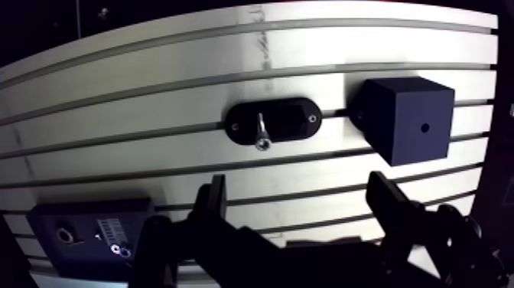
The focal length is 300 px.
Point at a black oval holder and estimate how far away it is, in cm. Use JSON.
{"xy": [273, 122], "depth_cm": 30.3}
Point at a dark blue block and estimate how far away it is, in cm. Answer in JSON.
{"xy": [405, 119], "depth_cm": 24.5}
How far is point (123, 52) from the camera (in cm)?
28.9
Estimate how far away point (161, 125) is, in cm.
31.7
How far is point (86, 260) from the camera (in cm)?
39.2
